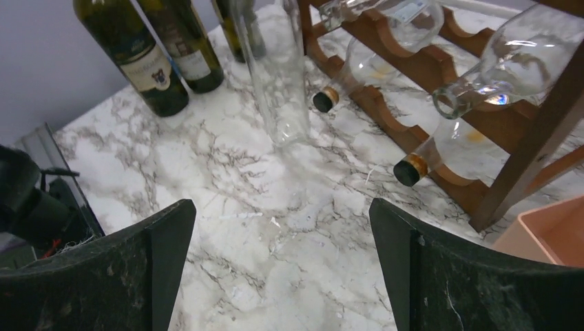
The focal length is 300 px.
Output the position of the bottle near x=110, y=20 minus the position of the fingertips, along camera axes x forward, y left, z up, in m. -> [0.253, 0.244, 0.219]
